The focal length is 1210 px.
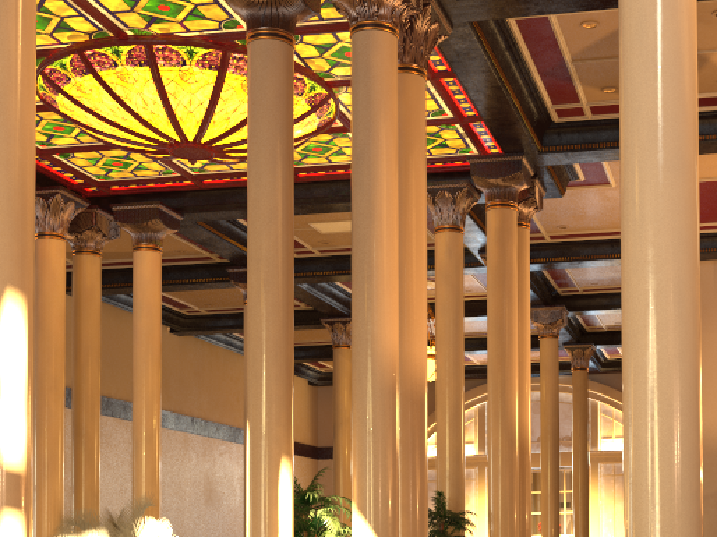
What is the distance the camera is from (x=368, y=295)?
9.26 m

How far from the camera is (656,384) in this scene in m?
5.09

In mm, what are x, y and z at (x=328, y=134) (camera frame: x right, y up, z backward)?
(-326, 1470, -14570)

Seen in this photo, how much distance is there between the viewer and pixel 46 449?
15.3 meters

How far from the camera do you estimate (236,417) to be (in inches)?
1090

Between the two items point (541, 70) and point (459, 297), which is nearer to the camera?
point (541, 70)

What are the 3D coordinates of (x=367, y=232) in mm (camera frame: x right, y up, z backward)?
(70, 258, -9371)

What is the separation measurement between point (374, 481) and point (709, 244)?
10.8 m

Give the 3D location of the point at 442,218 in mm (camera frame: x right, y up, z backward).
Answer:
(1017, 604, -15204)

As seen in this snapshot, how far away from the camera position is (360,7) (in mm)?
9777

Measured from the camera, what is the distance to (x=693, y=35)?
5.50m

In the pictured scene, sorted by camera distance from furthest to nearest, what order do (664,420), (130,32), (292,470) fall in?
(130,32) > (292,470) > (664,420)

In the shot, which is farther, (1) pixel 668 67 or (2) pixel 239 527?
(2) pixel 239 527

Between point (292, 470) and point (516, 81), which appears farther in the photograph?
point (516, 81)

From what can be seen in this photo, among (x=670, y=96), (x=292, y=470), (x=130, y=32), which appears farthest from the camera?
(x=130, y=32)

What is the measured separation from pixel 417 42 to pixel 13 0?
453cm

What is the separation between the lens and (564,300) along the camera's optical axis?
22632 millimetres

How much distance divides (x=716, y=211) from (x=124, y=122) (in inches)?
331

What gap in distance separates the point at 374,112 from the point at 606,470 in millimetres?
21908

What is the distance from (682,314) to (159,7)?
7523 millimetres

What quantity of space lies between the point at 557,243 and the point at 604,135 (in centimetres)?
516

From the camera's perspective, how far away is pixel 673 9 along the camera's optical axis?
5.46 metres

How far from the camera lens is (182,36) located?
39.7 feet
